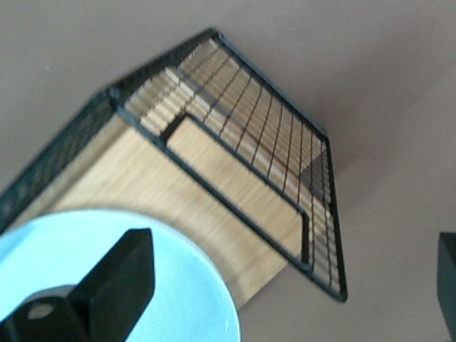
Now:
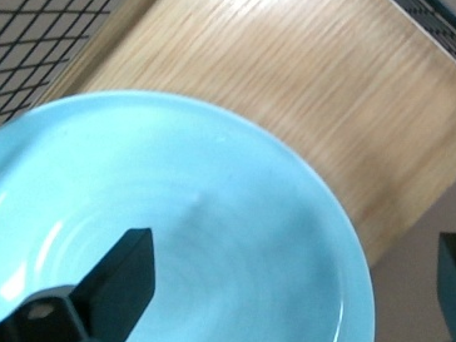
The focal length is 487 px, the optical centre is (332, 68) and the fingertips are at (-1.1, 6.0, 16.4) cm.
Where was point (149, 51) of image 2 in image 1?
[105, 177]
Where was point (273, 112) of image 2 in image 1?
[183, 214]
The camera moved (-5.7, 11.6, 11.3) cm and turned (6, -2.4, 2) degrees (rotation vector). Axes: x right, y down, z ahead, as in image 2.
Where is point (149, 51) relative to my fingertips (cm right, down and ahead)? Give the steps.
In image 1: (105, 177)
Lens distortion: small
With the camera's turn undone = (105, 177) rotated by (-6, 2.4, -2) degrees = (128, 237)
Parallax in y = 237 - 51 = 186 px
Pixels from centre = 237 - 68 = 169 px
Depth = (focal length * move down - pixels from centre * move ahead) / parallax = (487 * 11.6 - 169 * 11.3) / 186 = (5649.2 - 1909.7) / 186 = 3739.5 / 186 = 20.1 cm
Right of the camera = (x - centre x) * depth / focal length = (149 - 332) * 20.1 / 487 = -7.6 cm
Down from the camera = (y - centre y) * depth / focal length = (51 - 68) * 20.1 / 487 = -0.7 cm
Offset = (right, down, depth) - fingertips = (-7.6, -0.7, 20.1) - (-1.1, 6.0, 16.4) = (-6.5, -6.7, 3.7) cm
Would the fingertips close on that exact spot? no
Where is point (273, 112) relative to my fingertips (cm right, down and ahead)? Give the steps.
In image 1: (183, 214)
Lens distortion: small
With the camera's turn undone = (183, 214) rotated by (-6, 2.4, -2) degrees = (206, 274)
Parallax in y = 274 - 112 = 162 px
Pixels from centre = 274 - 68 = 206 px
Depth = (focal length * move down - pixels from centre * move ahead) / parallax = (487 * 11.6 - 206 * 11.3) / 162 = (5649.2 - 2327.8) / 162 = 3321.4 / 162 = 20.5 cm
Right of the camera = (x - centre x) * depth / focal length = (273 - 332) * 20.5 / 487 = -2.5 cm
Down from the camera = (y - centre y) * depth / focal length = (112 - 68) * 20.5 / 487 = 1.9 cm
Offset = (right, down, depth) - fingertips = (-2.5, 1.9, 20.5) - (-1.1, 6.0, 16.4) = (-1.4, -4.1, 4.1) cm
Would the fingertips close on that exact spot? no
